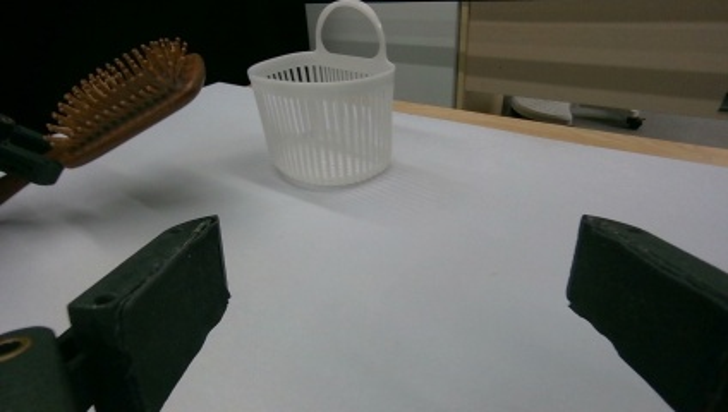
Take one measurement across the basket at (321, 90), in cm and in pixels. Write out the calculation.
Real span ≈ 11.7 cm
Edges: (260, 114), (391, 80)
Apparent span = sqrt((391 - 260)^2 + (114 - 80)^2) = 135 px
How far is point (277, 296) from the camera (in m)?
0.228
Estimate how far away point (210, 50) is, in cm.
148.1
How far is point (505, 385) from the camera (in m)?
0.170
